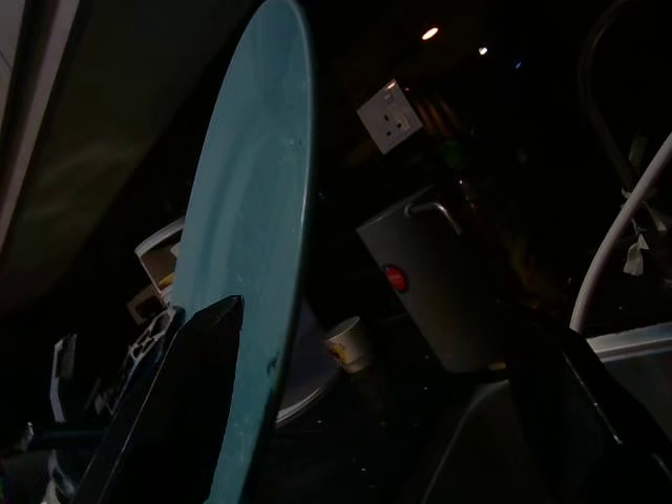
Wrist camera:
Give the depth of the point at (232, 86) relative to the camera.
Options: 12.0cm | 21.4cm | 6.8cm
21.4cm

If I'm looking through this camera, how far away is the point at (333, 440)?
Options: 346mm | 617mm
617mm

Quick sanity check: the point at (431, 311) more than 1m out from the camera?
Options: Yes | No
No

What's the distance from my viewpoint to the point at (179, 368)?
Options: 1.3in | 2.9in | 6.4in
2.9in

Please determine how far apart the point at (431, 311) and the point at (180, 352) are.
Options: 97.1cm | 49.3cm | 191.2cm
49.3cm

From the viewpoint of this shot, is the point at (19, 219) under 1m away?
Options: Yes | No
Yes

